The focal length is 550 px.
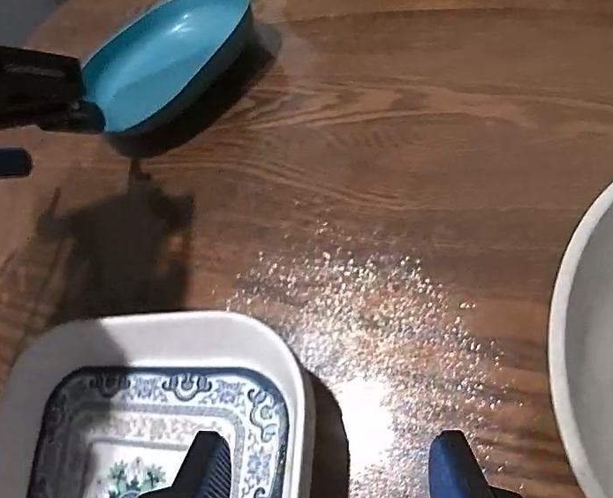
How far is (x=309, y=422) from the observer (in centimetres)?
16.6

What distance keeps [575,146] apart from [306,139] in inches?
5.14

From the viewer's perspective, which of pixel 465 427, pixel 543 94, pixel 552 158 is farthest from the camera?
pixel 543 94

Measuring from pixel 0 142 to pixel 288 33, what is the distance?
259 mm

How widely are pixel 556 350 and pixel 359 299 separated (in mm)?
101

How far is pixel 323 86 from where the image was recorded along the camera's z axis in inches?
11.48

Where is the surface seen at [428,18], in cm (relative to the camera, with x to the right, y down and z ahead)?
(7.1, -13.9, 30.0)

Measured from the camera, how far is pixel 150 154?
1.019 feet

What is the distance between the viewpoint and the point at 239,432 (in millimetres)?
187

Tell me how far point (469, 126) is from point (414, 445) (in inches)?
5.82

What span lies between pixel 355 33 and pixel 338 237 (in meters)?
0.149

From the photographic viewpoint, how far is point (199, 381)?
0.669 ft

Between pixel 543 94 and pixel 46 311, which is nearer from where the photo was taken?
pixel 543 94

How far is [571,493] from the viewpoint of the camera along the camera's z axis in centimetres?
14.7

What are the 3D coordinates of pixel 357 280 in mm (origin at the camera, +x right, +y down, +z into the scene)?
(20, 13, 217)

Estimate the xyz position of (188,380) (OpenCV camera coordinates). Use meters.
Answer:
(-0.047, 0.051, 0.206)

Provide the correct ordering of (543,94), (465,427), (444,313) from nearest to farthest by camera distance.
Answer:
1. (465,427)
2. (444,313)
3. (543,94)

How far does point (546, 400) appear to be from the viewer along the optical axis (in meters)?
0.167

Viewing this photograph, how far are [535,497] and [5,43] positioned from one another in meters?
1.514

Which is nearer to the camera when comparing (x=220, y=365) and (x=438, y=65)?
(x=220, y=365)

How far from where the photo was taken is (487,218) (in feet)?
0.701

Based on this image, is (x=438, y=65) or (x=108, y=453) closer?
(x=108, y=453)

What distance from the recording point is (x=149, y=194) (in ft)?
0.950
